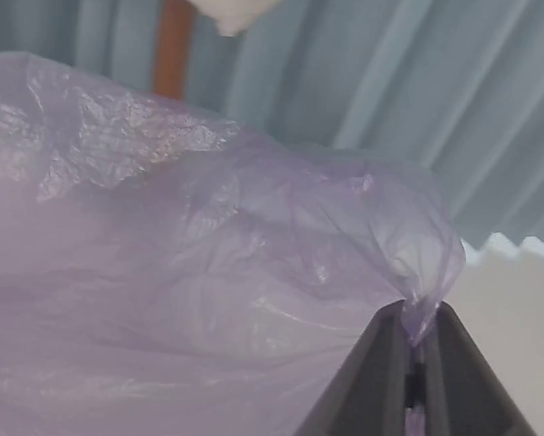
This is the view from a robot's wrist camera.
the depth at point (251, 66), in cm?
I'd say 50.4 cm.
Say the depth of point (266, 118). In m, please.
That's 0.664 m.
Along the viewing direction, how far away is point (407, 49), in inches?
About 21.2 in.
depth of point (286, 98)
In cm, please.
Estimated at 61.6 cm.
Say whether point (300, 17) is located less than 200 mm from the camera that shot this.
no
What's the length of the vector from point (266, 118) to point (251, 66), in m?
0.166 m or so.
